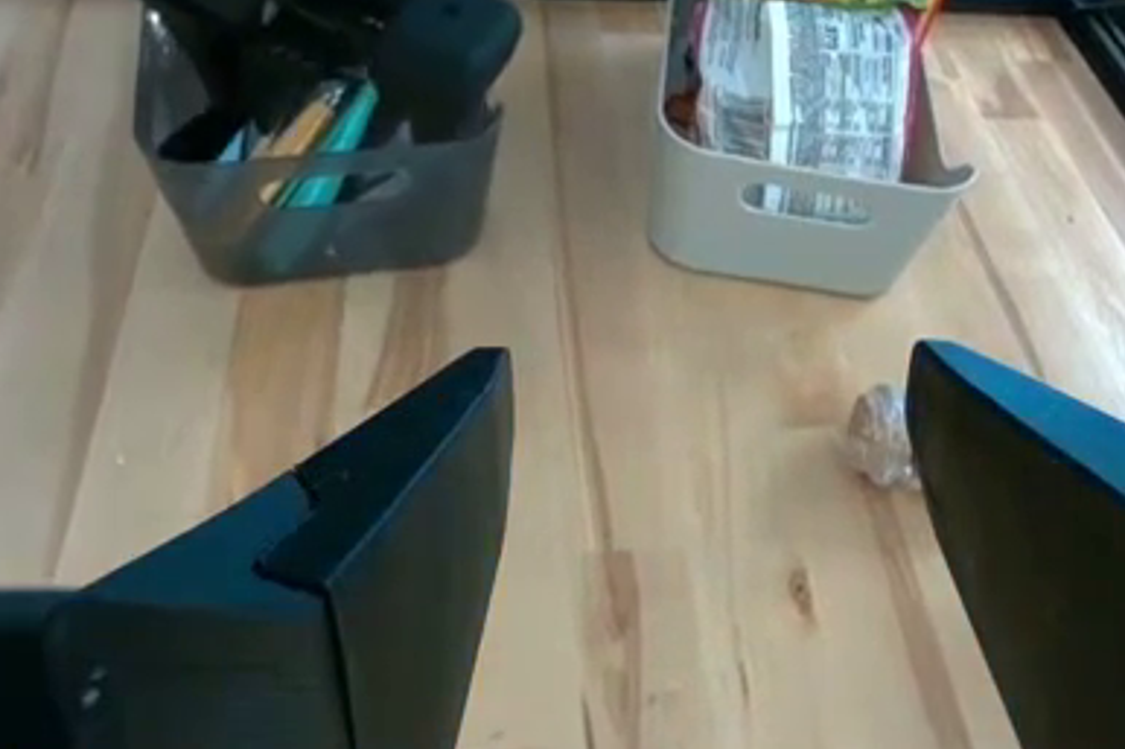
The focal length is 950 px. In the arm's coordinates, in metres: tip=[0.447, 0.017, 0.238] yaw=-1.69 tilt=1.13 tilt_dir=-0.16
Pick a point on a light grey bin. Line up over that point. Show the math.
Light grey bin: at (808, 217)
Going straight down, the gripper lands: below the picture
Offset right in the picture ≈ 0.079 m
Offset up in the picture ≈ 0.225 m
Picture right, in the arm's axes = (cos(yaw), sin(yaw)) = (cos(-1.69), sin(-1.69)) = (-0.119, -0.993)
Picture up, in the arm's axes = (-sin(yaw), cos(yaw)) = (0.993, -0.119)
Move = offset right × picture right + offset up × picture up = 0.079 × (-0.119, -0.993) + 0.225 × (0.993, -0.119) = (0.214, -0.105) m
Goal = tip + move = (0.447, 0.017) + (0.214, -0.105) = (0.661, -0.088) m
Length of the move = √(0.214² + (-0.105)²) = 0.238 m
Lined up before the move (within 0.02 m)? 0.238 ≥ 0.02, so no
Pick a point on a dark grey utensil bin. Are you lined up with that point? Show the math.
Dark grey utensil bin: at (313, 182)
Going straight down, the gripper lands: below the picture
Offset right in the picture ≈ -0.124 m
Offset up in the picture ≈ 0.208 m
Picture right, in the arm's axes = (cos(yaw), sin(yaw)) = (cos(-1.69), sin(-1.69)) = (-0.119, -0.993)
Picture up, in the arm's axes = (-sin(yaw), cos(yaw)) = (0.993, -0.119)
Move = offset right × picture right + offset up × picture up = -0.124 × (-0.119, -0.993) + 0.208 × (0.993, -0.119) = (0.221, 0.098) m
Goal = tip + move = (0.447, 0.017) + (0.221, 0.098) = (0.668, 0.115) m
Length of the move = √(0.221² + 0.098²) = 0.242 m
Lined up (within 0.02 m)? 0.242 ≥ 0.02, so no
